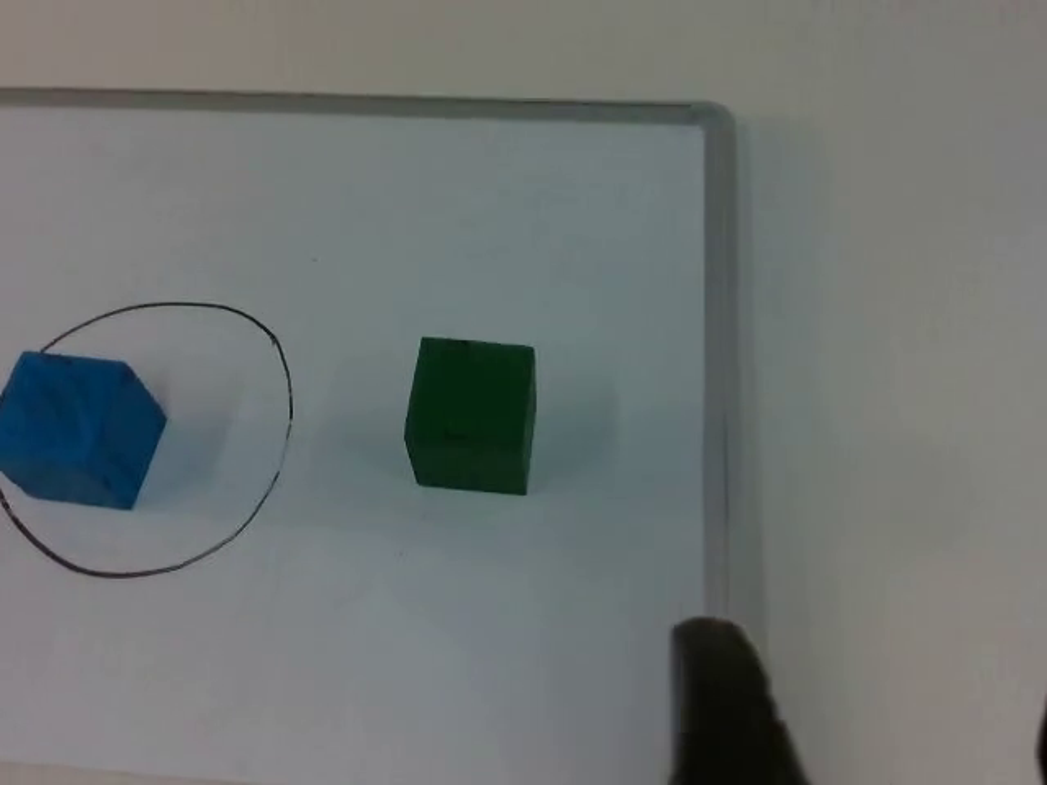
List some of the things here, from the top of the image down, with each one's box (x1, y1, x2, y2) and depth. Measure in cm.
whiteboard: [0, 98, 735, 785], 41.9 cm
green cube: [406, 337, 537, 496], 40.7 cm
blue cube: [0, 352, 167, 509], 41.4 cm

